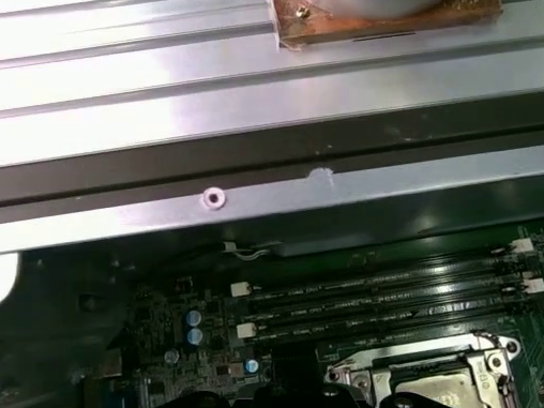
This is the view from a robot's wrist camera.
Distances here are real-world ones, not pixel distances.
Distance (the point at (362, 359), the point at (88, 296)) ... 5.5 inches.
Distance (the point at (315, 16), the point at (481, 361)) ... 9.2 inches.
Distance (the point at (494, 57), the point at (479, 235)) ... 5.4 inches.
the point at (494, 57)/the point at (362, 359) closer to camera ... The point at (362, 359).
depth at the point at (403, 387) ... 8.3 inches.
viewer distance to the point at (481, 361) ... 8.4 inches.
